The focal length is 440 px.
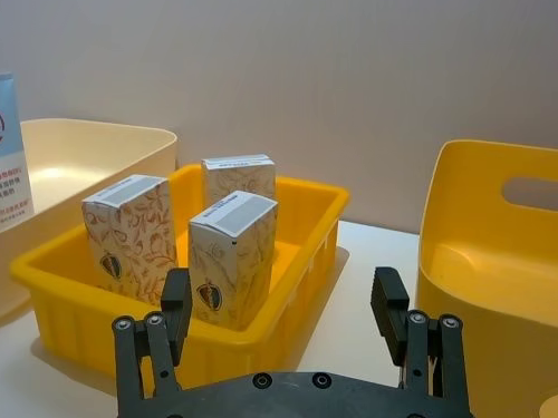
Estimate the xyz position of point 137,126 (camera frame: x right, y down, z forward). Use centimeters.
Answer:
(-18.9, -11.1, 57.4)

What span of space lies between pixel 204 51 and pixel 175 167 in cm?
14.8

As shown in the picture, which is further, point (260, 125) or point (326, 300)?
point (260, 125)

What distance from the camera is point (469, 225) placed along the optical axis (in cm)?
45.5

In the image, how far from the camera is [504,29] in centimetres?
40.2

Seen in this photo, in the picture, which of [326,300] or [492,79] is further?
[492,79]

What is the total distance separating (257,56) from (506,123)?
0.874ft

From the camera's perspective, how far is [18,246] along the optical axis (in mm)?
320

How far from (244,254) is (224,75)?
0.303m

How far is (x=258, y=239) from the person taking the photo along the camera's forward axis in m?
0.290

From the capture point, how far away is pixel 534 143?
0.431m

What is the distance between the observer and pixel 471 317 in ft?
0.617

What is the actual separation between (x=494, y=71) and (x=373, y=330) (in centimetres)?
26.9

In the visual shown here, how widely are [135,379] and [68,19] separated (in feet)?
1.872

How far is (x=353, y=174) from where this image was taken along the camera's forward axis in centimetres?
50.7

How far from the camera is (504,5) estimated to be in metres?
0.395

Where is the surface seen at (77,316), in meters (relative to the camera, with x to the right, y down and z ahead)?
(-0.126, 0.067, 0.269)

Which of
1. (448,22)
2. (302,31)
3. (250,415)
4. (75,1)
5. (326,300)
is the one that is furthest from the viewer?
(75,1)

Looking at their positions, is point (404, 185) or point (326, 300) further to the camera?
point (404, 185)

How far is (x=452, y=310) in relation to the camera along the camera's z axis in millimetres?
193

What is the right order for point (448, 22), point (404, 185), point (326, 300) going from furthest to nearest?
point (404, 185)
point (448, 22)
point (326, 300)

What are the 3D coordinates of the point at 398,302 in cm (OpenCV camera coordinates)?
(4.2, 3.3, 15.7)

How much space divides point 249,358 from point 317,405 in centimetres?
12.7
